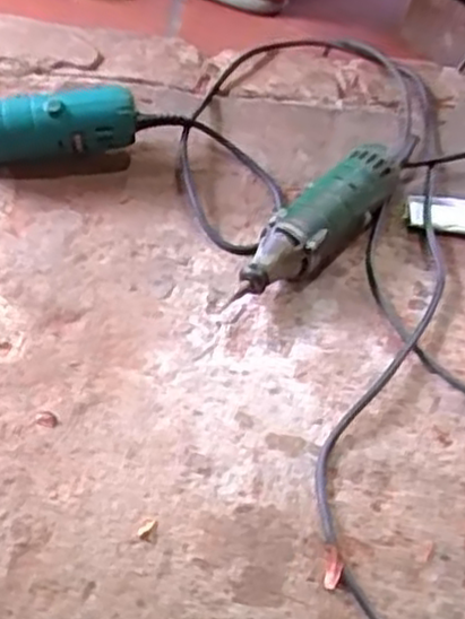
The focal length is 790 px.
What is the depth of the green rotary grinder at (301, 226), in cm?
66.8
